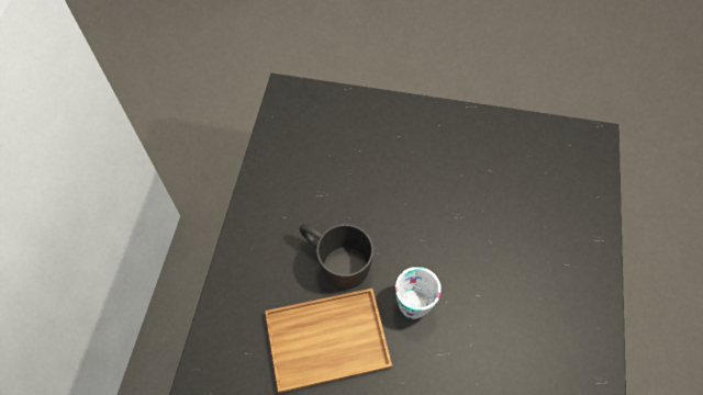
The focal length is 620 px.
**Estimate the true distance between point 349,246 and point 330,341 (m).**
~0.141m

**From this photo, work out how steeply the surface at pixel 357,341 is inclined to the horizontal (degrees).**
~0°

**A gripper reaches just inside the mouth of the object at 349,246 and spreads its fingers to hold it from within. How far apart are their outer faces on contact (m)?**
~0.071m

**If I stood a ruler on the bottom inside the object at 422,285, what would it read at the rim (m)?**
~0.061m

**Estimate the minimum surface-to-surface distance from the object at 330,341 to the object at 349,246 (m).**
~0.008m

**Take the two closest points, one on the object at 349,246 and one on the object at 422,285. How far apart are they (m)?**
~0.043m

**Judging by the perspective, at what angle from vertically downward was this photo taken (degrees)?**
~28°

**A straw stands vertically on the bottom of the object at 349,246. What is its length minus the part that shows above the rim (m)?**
~0.062m

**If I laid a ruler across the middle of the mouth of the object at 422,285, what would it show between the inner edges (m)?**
~0.053m

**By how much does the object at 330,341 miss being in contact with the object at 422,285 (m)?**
~0.029m

